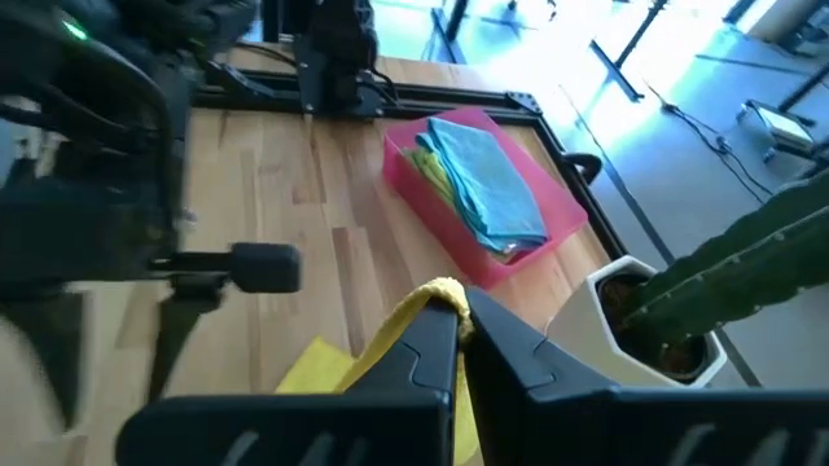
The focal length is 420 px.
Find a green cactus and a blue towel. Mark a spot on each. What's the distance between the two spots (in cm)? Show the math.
Green cactus: pixel (764, 260), depth ≈ 29.3 cm
Blue towel: pixel (496, 207), depth ≈ 51.2 cm
Gap across the image ≈ 15.9 cm
Depth gap = 51.2 - 29.3 = 21.9 cm
Distance = sqrt(gap across the image^2 + depth gap^2) = sqrt(15.9^2 + 21.9^2) = 27.1 cm
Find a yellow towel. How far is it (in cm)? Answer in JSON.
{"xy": [324, 373], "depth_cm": 41.6}
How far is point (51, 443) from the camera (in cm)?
32.5
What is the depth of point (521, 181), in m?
0.561
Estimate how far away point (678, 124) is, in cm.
302.6
